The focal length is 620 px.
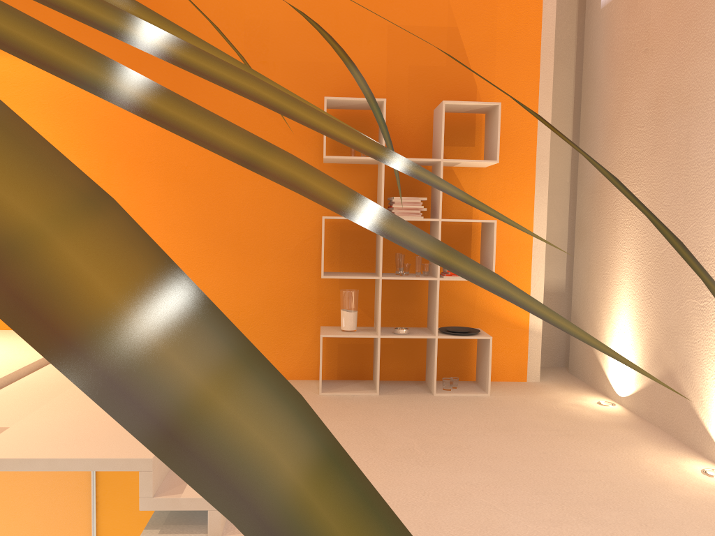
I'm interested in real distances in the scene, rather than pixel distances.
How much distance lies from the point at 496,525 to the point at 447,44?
131 inches

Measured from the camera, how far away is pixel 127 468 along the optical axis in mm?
2268

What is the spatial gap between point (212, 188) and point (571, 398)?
2931 millimetres

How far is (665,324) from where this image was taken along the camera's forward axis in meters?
3.62

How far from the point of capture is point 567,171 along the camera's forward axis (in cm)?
511

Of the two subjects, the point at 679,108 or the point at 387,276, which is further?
the point at 387,276

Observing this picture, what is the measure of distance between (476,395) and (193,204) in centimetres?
242

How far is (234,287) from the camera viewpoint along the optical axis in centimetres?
453

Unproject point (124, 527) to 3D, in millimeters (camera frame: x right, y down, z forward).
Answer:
(-1737, 1935, 4619)

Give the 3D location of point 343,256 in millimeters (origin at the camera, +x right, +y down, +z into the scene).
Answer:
(-105, -85, 4557)

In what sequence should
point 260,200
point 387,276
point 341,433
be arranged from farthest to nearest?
point 260,200
point 387,276
point 341,433

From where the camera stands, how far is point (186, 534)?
2.31 m

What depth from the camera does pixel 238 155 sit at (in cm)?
20

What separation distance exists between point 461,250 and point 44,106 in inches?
124

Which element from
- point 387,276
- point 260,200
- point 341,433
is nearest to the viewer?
point 341,433

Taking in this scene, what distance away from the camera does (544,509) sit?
258 centimetres

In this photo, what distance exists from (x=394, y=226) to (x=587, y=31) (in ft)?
17.0

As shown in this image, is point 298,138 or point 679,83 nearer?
point 679,83

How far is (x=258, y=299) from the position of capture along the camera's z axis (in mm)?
4545

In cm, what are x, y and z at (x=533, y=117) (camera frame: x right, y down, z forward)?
(129, -111, 456)

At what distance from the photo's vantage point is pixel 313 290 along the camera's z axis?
4.56 meters

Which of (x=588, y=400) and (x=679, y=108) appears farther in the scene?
(x=588, y=400)

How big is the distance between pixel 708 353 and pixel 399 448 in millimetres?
1680
